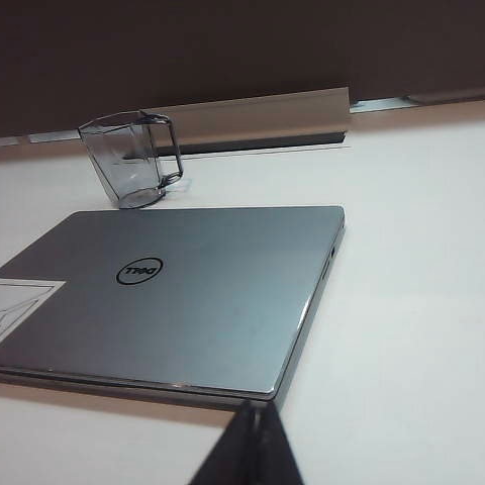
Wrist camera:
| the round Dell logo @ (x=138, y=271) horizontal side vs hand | left |
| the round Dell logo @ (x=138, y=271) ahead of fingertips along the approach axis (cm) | 26.4 |
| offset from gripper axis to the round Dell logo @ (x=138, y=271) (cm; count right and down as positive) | -14.0, 15.1 |
